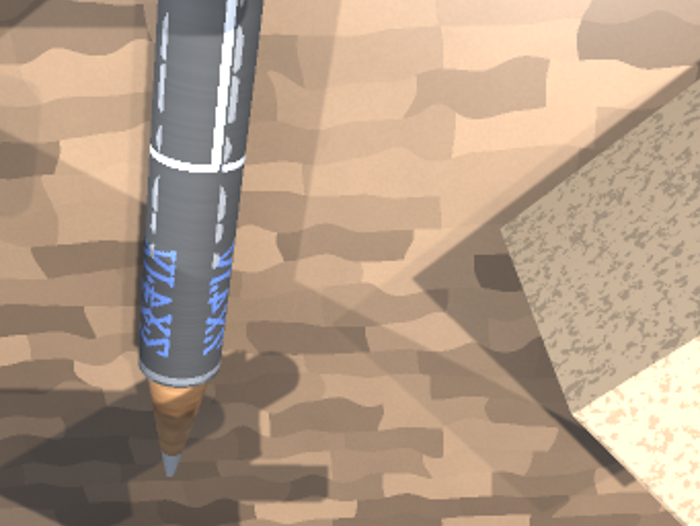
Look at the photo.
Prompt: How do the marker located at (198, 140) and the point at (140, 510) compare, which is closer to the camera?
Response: The marker located at (198, 140)

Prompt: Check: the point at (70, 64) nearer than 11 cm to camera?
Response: No

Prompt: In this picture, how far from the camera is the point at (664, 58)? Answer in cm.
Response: About 14.4 cm

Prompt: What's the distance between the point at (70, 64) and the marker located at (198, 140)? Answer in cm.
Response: About 3.5 cm

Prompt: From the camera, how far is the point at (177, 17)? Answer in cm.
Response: About 12.3 cm

